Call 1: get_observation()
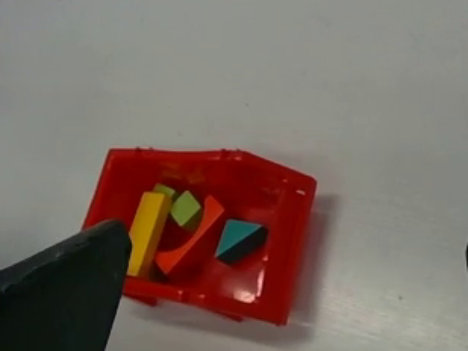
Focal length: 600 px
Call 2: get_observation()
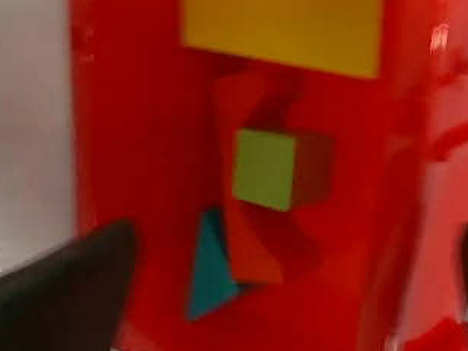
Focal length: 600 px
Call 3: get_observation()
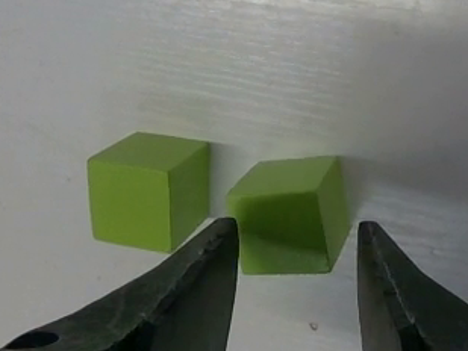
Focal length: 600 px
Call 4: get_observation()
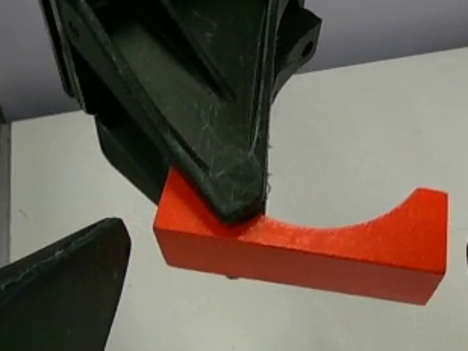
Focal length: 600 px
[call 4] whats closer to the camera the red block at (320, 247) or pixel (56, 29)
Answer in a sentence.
Checking the red block at (320, 247) against pixel (56, 29), the one with less depth is the red block at (320, 247).
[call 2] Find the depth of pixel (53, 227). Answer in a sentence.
Seen from the camera, pixel (53, 227) lies at a depth of 20.4 cm.
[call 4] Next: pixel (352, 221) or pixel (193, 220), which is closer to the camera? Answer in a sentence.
Of pixel (352, 221) and pixel (193, 220), the one in front from the camera's view is pixel (193, 220).
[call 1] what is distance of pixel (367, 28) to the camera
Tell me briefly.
Looking through the camera, pixel (367, 28) is about 54.3 cm away.
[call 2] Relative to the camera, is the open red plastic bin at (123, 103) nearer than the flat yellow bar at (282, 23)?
Nope
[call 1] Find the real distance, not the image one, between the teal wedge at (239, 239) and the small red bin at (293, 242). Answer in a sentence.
Measured point to point, the teal wedge at (239, 239) and the small red bin at (293, 242) are 4.9 cm apart.
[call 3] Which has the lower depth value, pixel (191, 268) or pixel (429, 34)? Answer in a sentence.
Of pixel (429, 34) and pixel (191, 268), the one nearer the lens is pixel (191, 268).
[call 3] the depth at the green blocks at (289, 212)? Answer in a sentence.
Seen from the camera, the green blocks at (289, 212) lie at a depth of 14.8 cm.
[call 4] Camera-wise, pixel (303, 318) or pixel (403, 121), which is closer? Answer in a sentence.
Of the two, pixel (303, 318) and pixel (403, 121), the one nearest the camera is pixel (303, 318).
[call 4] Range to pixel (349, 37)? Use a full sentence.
The distance from the camera to pixel (349, 37) comes out to 79.2 cm.
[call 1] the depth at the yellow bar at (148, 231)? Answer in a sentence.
Seen from the camera, the yellow bar at (148, 231) lies at a depth of 52.8 cm.
